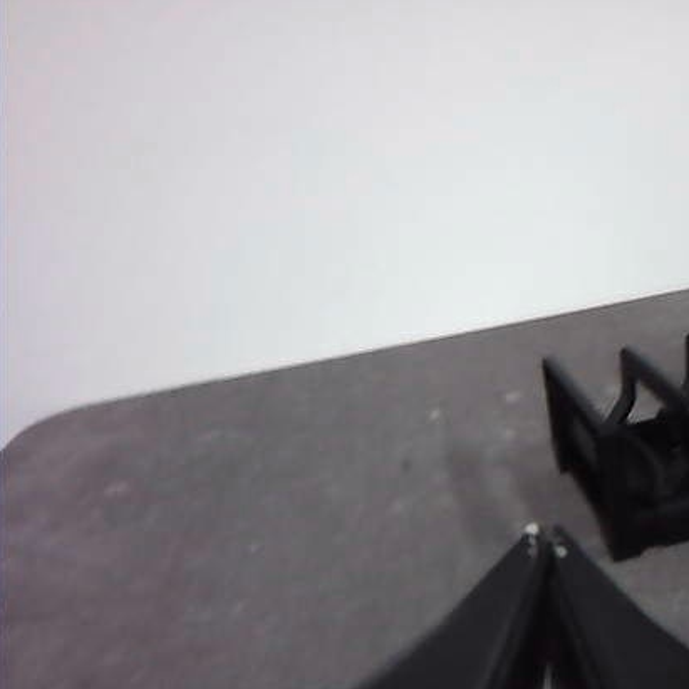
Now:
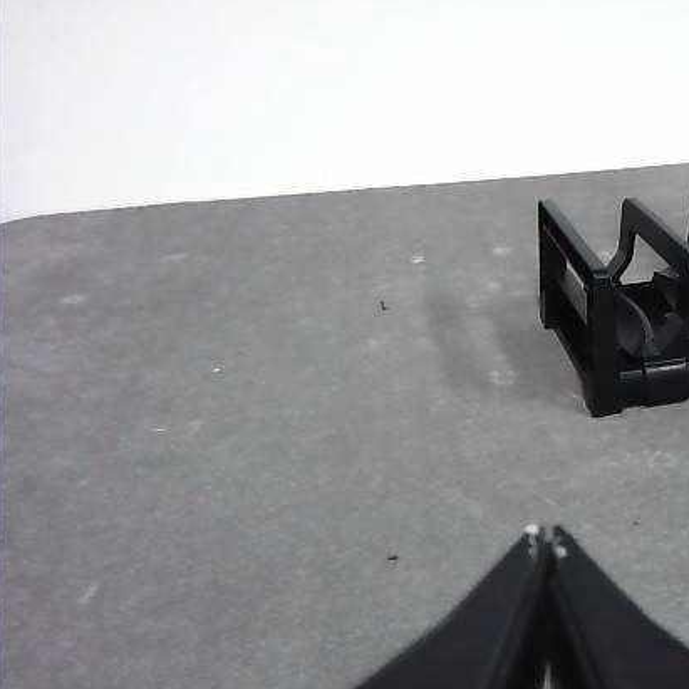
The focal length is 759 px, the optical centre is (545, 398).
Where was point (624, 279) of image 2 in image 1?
[631, 418]
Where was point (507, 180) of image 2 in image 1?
[513, 325]
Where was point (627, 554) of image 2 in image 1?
out of view
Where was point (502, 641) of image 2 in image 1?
on the gripper
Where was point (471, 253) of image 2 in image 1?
[486, 403]
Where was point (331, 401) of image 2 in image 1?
[363, 570]
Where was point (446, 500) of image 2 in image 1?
hidden
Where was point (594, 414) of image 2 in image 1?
[615, 559]
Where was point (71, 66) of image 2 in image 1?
[107, 270]
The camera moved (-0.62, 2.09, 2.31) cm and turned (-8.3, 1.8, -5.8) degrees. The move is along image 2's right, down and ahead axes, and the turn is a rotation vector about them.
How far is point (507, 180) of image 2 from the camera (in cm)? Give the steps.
Match in image 1: (513, 325)
Lens distortion: small
With the camera's turn undone = (513, 325) rotated by (8.3, -1.8, 5.8) degrees = (501, 207)
Parallax in y = 207 - 180 = 27 px
Pixels from centre = 207 - 398 = -191 px
Depth = (focal length * move down - pixels from centre * move ahead) / parallax = (759 * 2.09 - (-191) * 2.31) / 27 = (1586.31 - (-441.21)) / 27 = 2027.52 / 27 = 75.1 cm
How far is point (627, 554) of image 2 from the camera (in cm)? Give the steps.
Match in image 1: out of view, so can't triangulate
Estimated depth: about 30.5 cm
